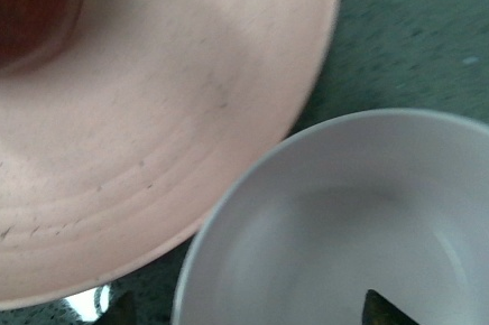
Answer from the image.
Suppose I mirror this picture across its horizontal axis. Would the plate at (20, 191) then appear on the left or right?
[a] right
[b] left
b

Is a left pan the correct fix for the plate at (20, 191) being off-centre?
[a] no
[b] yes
b

